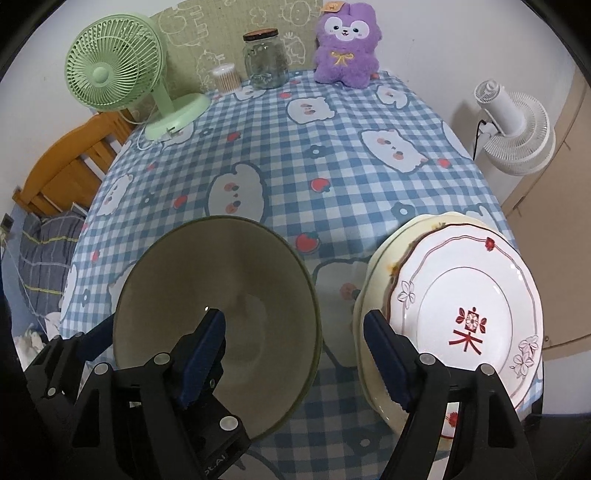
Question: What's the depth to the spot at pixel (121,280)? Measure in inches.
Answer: about 9.4 inches

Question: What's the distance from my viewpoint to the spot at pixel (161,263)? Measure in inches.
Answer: about 5.2 inches

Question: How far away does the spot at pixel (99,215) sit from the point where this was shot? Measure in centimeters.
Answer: about 30.1 centimeters

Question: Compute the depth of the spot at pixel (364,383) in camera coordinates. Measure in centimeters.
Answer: about 13.3 centimeters

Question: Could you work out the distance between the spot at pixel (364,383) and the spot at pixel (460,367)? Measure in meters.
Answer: about 0.089 meters

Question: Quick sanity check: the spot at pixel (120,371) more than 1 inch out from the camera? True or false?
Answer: true

